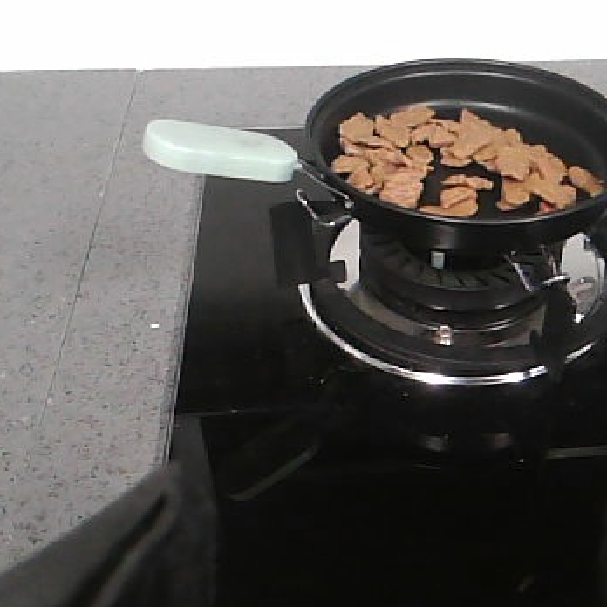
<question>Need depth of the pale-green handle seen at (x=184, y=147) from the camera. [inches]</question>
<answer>13.5 in.</answer>
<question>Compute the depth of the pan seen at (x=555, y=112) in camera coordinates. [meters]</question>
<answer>0.466 m.</answer>
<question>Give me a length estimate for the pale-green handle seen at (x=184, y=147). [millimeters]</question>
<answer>63 mm.</answer>
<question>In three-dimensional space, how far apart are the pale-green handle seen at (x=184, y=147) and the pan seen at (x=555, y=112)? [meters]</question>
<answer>0.213 m.</answer>
